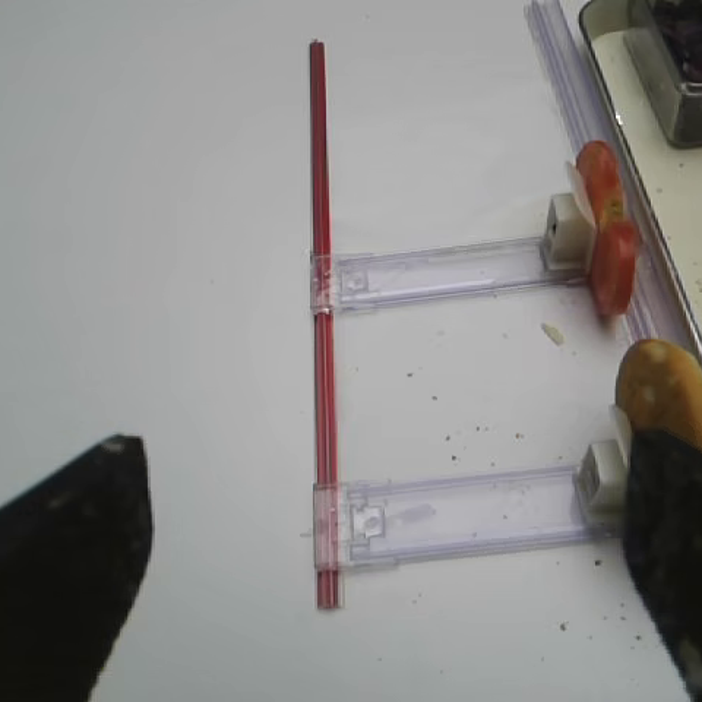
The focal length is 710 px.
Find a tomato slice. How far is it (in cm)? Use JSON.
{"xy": [617, 242], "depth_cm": 33.5}
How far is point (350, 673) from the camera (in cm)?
29.9
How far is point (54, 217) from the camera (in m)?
0.463
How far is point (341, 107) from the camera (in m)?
0.491
